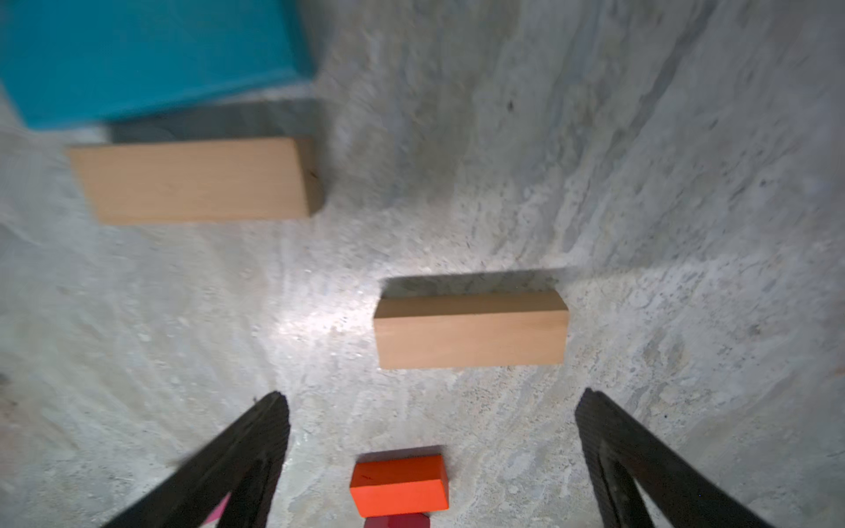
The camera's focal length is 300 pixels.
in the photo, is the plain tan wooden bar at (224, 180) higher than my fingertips Yes.
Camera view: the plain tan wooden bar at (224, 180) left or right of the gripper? Left.
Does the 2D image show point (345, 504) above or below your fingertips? Below.
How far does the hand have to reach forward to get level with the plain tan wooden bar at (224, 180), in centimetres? 3.4 cm.
